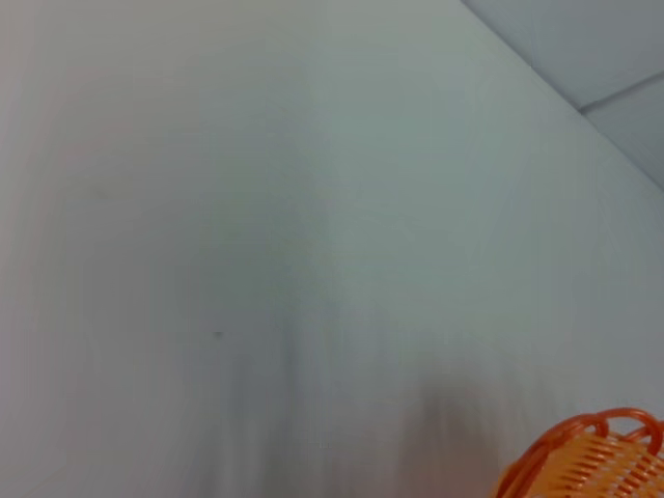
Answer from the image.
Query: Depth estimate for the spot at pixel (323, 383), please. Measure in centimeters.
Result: roughly 19.5 centimeters
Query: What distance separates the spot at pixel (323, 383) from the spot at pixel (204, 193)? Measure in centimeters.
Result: roughly 6.8 centimeters
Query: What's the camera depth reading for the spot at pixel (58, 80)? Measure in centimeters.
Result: roughly 16.4 centimeters
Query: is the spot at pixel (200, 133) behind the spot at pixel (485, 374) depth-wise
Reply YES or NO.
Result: NO
